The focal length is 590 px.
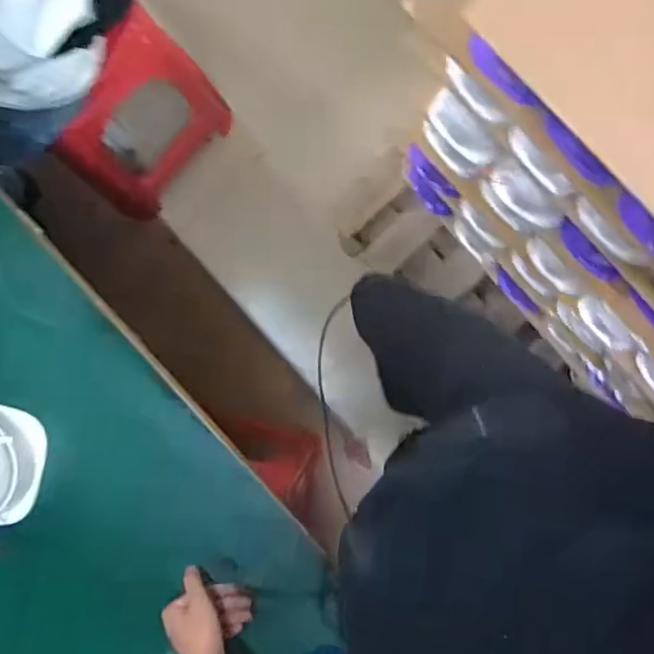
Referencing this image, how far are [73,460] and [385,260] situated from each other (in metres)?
0.78

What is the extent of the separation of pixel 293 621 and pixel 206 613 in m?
0.13

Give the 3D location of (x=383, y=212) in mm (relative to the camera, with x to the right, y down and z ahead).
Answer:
(130, -246, 1300)

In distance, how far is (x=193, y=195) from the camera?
1.46 m

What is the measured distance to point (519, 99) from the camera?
2.439ft

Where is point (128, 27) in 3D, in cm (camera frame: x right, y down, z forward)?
(-31.9, -48.6, 102.5)

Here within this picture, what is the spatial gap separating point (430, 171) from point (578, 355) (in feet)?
1.58

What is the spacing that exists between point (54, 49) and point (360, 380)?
88.7 cm

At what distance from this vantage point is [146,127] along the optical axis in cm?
146.0

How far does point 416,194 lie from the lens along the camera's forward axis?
1.26 m

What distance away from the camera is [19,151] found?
108.5 cm

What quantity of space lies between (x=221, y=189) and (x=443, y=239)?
54.6 cm

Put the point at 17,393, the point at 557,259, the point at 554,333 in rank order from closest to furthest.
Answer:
the point at 17,393 → the point at 557,259 → the point at 554,333

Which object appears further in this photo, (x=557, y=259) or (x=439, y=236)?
(x=439, y=236)

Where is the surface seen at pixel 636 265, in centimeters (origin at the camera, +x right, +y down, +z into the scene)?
(43.8, -8.5, 81.4)

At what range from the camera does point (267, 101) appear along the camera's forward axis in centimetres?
136.4

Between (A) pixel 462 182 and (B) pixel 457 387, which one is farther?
(A) pixel 462 182

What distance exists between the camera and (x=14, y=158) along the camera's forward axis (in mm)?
1093

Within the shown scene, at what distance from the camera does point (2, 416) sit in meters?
0.66

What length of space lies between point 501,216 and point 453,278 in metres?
0.27

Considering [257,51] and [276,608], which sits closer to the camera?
[276,608]

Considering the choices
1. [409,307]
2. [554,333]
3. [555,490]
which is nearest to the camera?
[555,490]

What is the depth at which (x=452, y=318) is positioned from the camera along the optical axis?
2.224 feet
